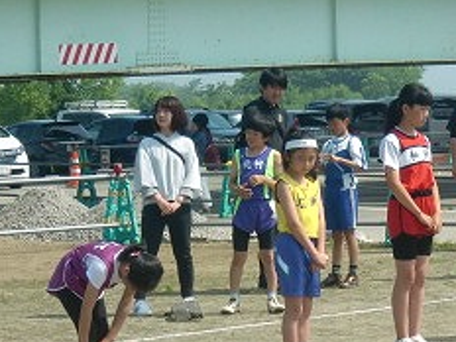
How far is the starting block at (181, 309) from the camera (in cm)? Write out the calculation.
Endpoints: (163, 315), (203, 312)
Physical size ≈ 33.7 cm
Size in the image = √((203 - 163)² + (315 - 312)²) = 40 px
Focal length ≈ 2180 px
Distance from the camera = focal length × physical size / size in the image = 2180 × 33.7 / 40 = 1836.7 cm
